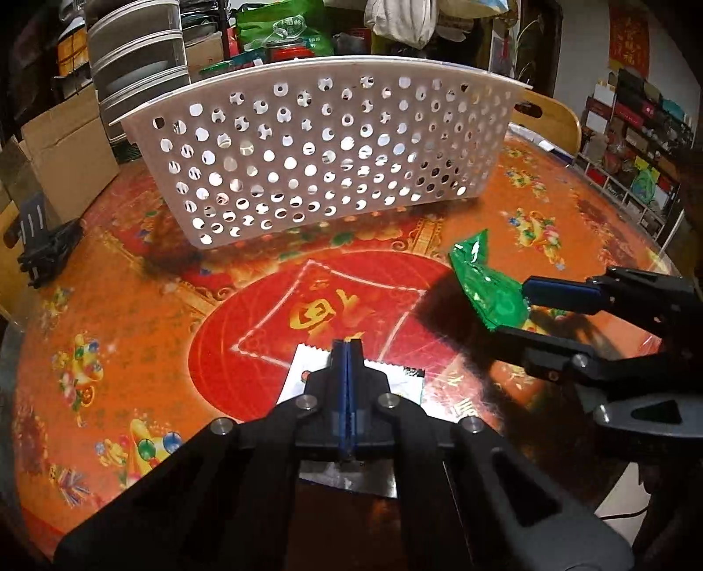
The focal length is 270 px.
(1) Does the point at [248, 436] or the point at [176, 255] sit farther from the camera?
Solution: point at [176, 255]
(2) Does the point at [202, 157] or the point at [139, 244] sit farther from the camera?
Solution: point at [139, 244]
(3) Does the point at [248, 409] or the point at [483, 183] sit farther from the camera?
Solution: point at [483, 183]
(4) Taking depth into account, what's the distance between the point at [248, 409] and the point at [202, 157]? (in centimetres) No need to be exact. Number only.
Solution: 14
